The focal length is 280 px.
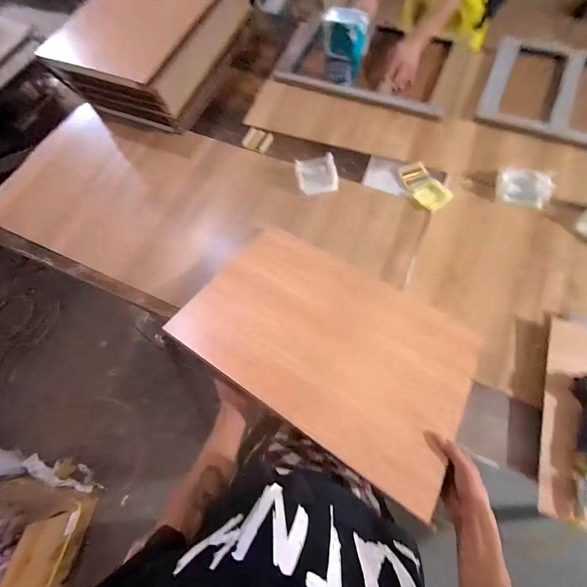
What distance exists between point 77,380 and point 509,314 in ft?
5.973

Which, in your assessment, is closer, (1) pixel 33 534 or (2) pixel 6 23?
(1) pixel 33 534

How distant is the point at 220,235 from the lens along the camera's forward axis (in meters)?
0.757

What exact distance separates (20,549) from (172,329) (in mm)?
1093

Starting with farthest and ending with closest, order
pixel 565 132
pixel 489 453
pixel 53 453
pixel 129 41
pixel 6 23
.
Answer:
pixel 6 23, pixel 53 453, pixel 129 41, pixel 565 132, pixel 489 453

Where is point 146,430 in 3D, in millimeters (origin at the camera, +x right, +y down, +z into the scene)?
(-714, 664, 1373)

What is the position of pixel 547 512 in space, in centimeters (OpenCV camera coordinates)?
(44.9, 38.6, 49.5)

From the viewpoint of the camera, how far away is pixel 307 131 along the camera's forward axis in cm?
87.8

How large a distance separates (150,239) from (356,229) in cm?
55.3

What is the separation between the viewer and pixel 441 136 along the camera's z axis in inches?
33.03

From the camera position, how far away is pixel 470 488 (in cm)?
43.1

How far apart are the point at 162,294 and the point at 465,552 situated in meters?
0.756

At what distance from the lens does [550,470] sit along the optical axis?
0.516m

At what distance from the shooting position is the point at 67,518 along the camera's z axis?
1094mm

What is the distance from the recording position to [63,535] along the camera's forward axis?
3.541 ft

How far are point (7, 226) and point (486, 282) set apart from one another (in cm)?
123.9

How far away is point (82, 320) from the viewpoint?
4.866 feet

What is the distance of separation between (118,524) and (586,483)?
62.61 inches

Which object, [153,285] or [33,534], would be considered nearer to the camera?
[153,285]

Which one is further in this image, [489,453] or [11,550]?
[11,550]

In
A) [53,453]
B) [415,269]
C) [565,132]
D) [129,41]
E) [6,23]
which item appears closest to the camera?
[415,269]

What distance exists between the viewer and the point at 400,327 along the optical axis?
1.957 ft

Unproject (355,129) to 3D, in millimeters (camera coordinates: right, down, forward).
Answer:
(191, -507, 859)
